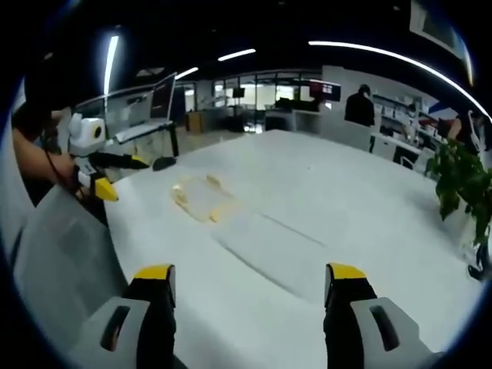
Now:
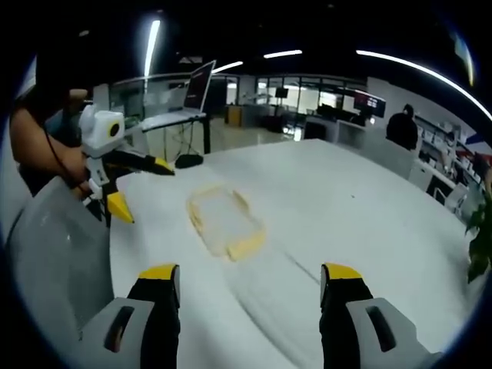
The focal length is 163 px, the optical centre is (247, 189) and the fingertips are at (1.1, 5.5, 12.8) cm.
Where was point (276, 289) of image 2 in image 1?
[257, 237]
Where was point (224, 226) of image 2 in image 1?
[205, 201]
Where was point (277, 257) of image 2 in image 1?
[252, 216]
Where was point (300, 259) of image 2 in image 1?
[274, 216]
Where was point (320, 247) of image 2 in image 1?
[291, 209]
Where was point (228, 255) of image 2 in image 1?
[212, 219]
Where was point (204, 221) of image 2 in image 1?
[187, 201]
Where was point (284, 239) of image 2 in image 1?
[256, 204]
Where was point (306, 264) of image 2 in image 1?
[279, 218]
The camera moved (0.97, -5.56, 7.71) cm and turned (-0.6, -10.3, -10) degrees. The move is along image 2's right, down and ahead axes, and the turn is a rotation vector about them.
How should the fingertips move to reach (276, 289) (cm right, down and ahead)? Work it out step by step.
In image 1: (257, 237)
Lens distortion: too large to triangulate
Depth by eye ≈ 19.3 cm
Right of the camera ≈ 3.9 cm
Down from the camera ≈ 13.9 cm
Offset = (right, down, depth) - fingertips = (3.9, 13.9, 19.3) - (1.1, 5.5, 12.8) = (2.8, 8.4, 6.5) cm
Would closing now pinch that exact spot? no
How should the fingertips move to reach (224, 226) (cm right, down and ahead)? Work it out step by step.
In image 1: (205, 201)
Lens distortion: small
Corrected for the turn = (205, 201) rotated by (0.6, 10.3, 10) degrees = (234, 194)
Shift in y = 194 - 226 = -32 px
Pixels from centre = 194 - 189 = 5 px
Depth = (focal length · move down - pixels from centre · move ahead) / shift = (163 · (-5.56) - 5 · 7.71) / (-32) = (-906.28 - 38.55) / (-32) = -944.83 / (-32) = 29.5 cm
Right of the camera ≈ -4.3 cm
Down from the camera ≈ 6.9 cm
Offset = (right, down, depth) - fingertips = (-4.3, 6.9, 29.5) - (1.1, 5.5, 12.8) = (-5.4, 1.4, 16.7) cm
Would closing now pinch that exact spot? no
